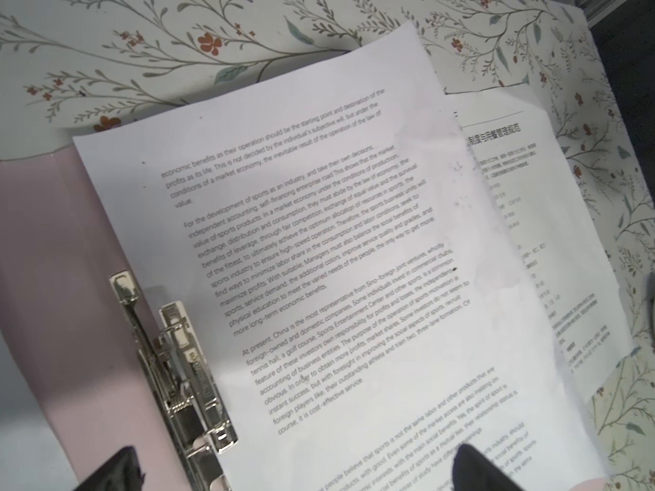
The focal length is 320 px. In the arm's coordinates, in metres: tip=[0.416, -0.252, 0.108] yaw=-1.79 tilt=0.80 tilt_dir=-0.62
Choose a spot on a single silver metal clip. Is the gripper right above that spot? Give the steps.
Single silver metal clip: at (185, 372)
Going straight down, the gripper lands at: (239, 429)
Gap right in the picture ≈ -0.027 m
Gap up in the picture ≈ 0.026 m
Picture right, in the arm's axes = (cos(yaw), sin(yaw)) = (cos(-1.79), sin(-1.79)) = (-0.217, -0.976)
Picture up, in the arm's axes = (-sin(yaw), cos(yaw)) = (0.976, -0.217)
Move = gap right × picture right + gap up × picture up = -0.027 × (-0.217, -0.976) + 0.026 × (0.976, -0.217) = (0.031, 0.021) m
Goal = tip + move = (0.416, -0.252) + (0.031, 0.021) = (0.447, -0.231) m
Distance to move = √(0.031² + 0.021²) = 0.037 m
Lined up (within 0.02 m)? 0.037 ≥ 0.02, so no
